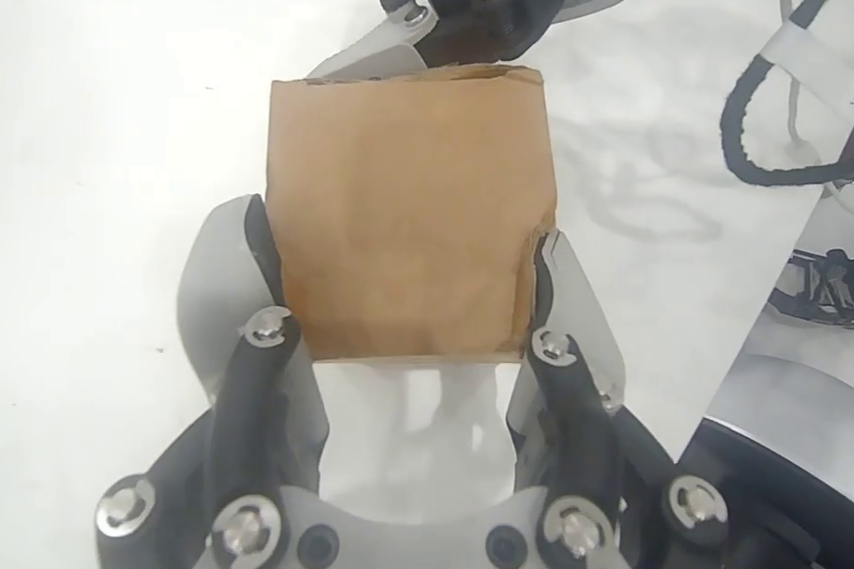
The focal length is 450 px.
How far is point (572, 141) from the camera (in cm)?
21.9
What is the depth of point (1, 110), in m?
0.222
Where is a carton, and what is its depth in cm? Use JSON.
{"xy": [408, 195], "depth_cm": 11.7}
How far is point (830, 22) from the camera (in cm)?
24.5
